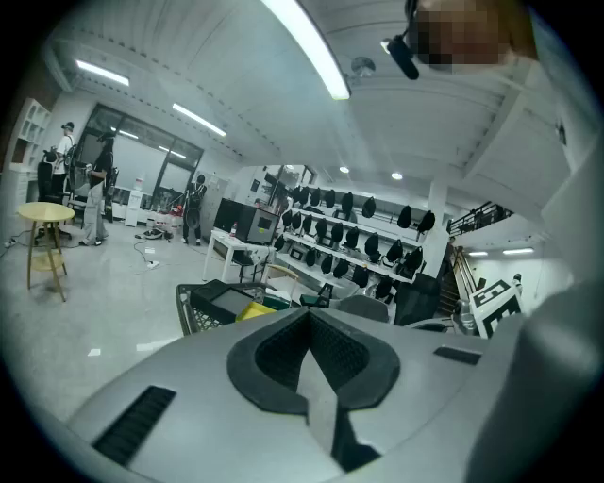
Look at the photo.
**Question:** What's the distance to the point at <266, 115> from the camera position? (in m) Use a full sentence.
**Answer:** The point at <266, 115> lies at roughly 1.998 m from the camera.

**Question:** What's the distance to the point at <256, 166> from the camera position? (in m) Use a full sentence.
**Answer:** The range from the camera to the point at <256, 166> is 4.820 m.

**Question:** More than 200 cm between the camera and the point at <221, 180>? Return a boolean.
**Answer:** True

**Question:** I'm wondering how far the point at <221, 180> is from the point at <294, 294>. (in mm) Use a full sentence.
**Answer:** The 3D distance between the point at <294, 294> and the point at <221, 180> comes to 3903 mm.

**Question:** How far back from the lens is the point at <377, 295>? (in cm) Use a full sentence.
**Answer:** The point at <377, 295> appears at a camera distance of 145.8 cm.

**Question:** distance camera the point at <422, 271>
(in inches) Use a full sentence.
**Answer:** Seen from the camera, the point at <422, 271> lies at a depth of 51.5 in.

